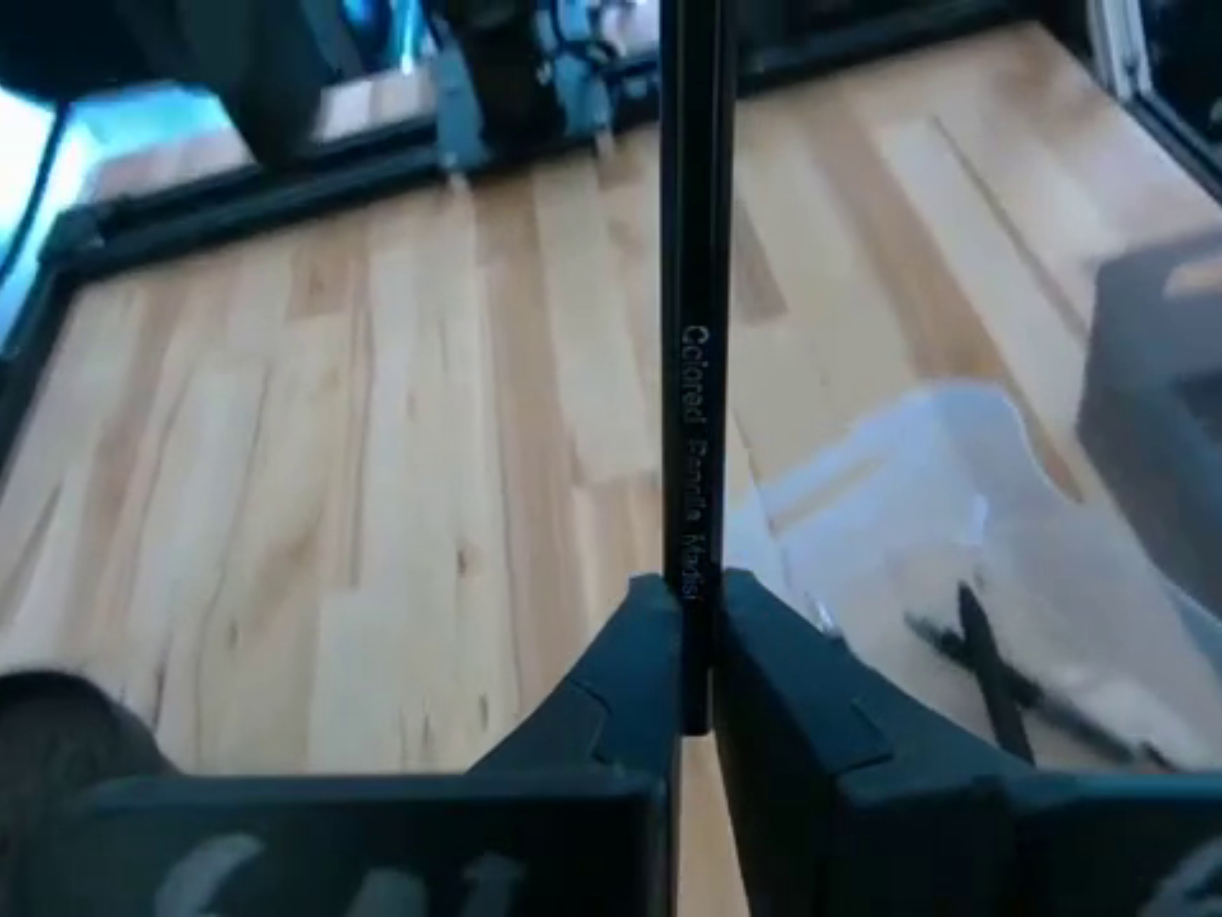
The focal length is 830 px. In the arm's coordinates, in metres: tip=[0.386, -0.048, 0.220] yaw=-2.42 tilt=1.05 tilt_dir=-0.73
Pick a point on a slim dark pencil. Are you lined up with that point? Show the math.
Slim dark pencil: pixel (688, 383)
Spot straight below the gripper: (689, 609)
Gap right in the image ≈ 0.005 m
Gap up in the image ≈ 0.007 m
Image right, in the arm's axes = (cos(yaw), sin(yaw)) = (cos(-2.42), sin(-2.42)) = (-0.751, -0.661)
Image up, in the arm's axes = (-sin(yaw), cos(yaw)) = (0.661, -0.751)
Move = gap right * image right + gap up * image up = 0.005 * (-0.751, -0.661) + 0.007 * (0.661, -0.751) = (0.001, -0.009) m
New position = tip + move = (0.386, -0.048) + (0.001, -0.009) = (0.387, -0.057) m
Length of the move = sqrt(0.001^2 + (-0.009)^2) = 0.009 m
Lined up (within 0.02 m)? 0.009 < 0.02, so yes
